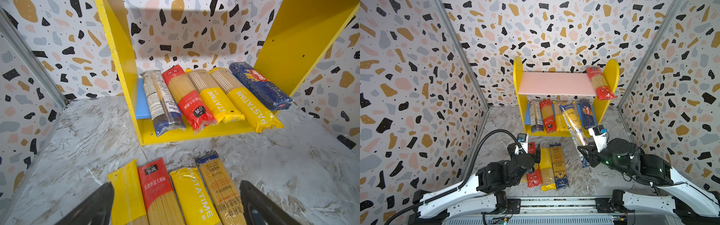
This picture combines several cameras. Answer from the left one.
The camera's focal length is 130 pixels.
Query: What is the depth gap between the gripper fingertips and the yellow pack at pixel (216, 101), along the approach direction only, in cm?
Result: approximately 28.2 cm
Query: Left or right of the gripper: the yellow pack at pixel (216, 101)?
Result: right
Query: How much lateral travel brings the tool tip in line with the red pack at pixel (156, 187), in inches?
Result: 2.2 in left
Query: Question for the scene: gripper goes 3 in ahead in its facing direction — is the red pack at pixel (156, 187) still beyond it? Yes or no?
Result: yes
